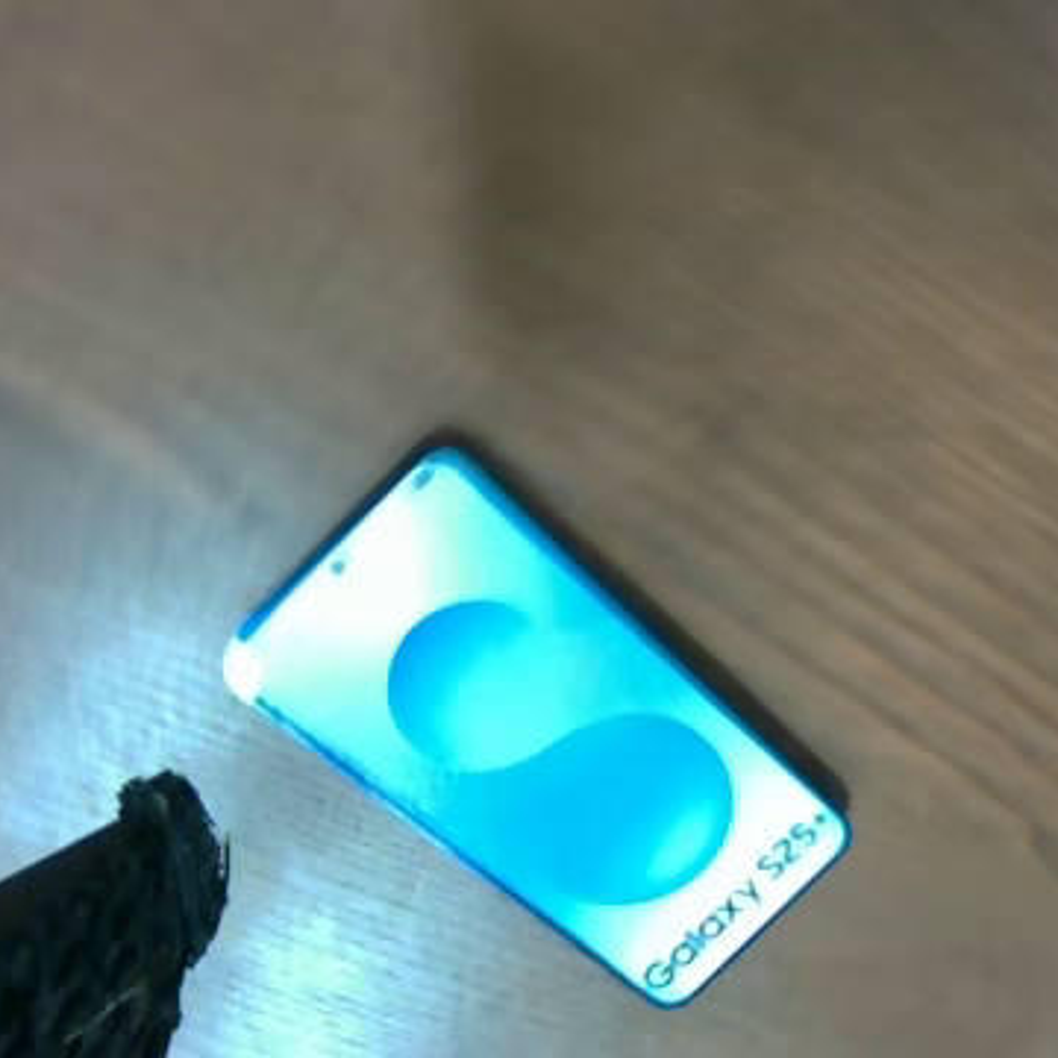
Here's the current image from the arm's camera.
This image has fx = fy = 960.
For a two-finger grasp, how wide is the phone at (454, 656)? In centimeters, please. Around 7.9 centimeters across.
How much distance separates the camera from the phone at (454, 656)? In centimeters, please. About 23.5 centimeters from the camera.
